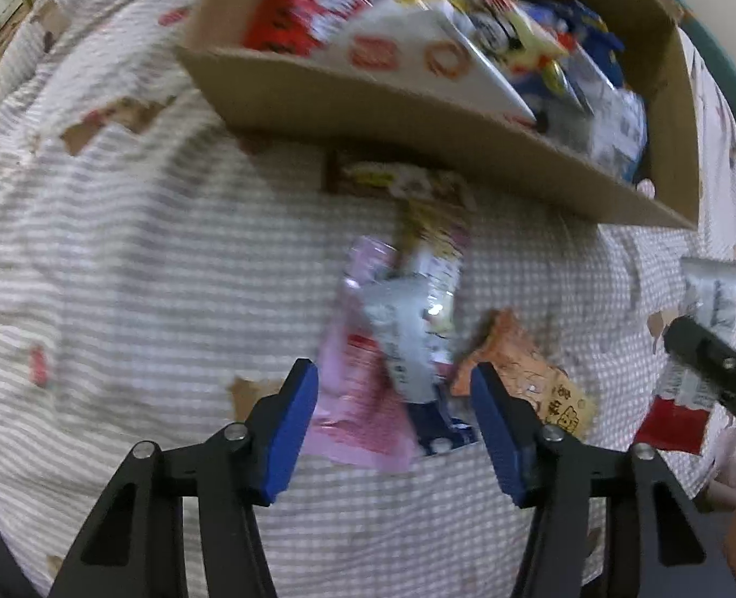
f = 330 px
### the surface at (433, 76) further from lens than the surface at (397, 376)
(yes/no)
No

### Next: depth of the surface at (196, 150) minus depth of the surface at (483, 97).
Behind the surface at (483, 97), at a greater camera distance, sits the surface at (196, 150), by 0.047 meters.

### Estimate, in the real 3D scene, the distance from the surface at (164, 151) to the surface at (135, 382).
The direct distance between the surface at (164, 151) and the surface at (135, 382) works out to 0.118 meters.

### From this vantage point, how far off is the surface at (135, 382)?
The distance from the camera to the surface at (135, 382) is 0.123 meters.

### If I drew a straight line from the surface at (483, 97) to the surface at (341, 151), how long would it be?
Straight-line distance, the surface at (483, 97) to the surface at (341, 151): 0.085 meters.

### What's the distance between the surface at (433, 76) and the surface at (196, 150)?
The direct distance between the surface at (433, 76) and the surface at (196, 150) works out to 0.124 meters.

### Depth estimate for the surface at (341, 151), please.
Measured from the camera, the surface at (341, 151) is 0.163 meters away.

